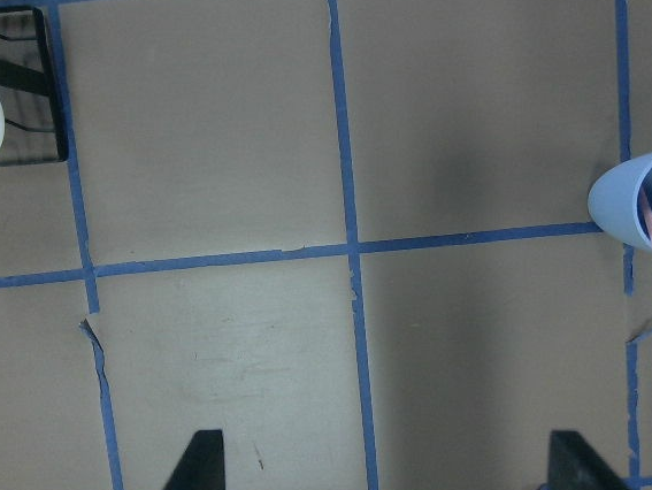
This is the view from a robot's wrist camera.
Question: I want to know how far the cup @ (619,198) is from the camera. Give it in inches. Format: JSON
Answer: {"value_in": 14.9}

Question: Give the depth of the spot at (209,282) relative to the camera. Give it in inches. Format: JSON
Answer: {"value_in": 19.0}

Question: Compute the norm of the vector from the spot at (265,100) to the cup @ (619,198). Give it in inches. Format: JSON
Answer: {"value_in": 11.5}

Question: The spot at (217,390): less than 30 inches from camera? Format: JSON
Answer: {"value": true}

